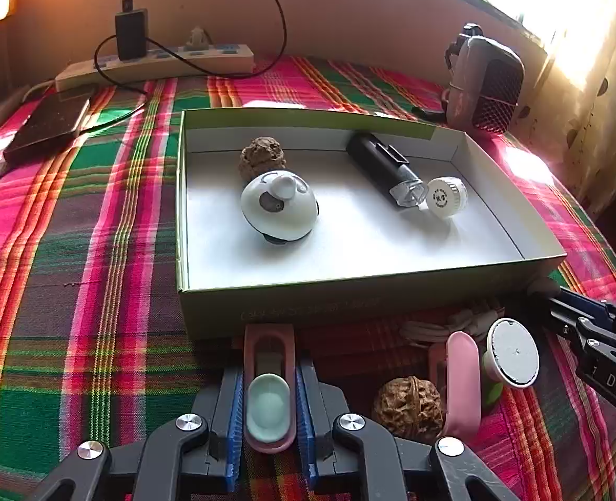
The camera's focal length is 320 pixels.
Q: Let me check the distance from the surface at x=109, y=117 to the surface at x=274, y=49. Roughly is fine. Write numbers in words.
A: thirty-two centimetres
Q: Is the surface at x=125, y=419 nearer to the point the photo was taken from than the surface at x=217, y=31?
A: yes
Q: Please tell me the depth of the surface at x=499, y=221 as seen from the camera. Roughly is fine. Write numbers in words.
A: twenty-four centimetres
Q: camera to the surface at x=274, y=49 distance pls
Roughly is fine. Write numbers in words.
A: forty-five centimetres
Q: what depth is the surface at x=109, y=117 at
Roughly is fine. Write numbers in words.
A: twenty-four centimetres
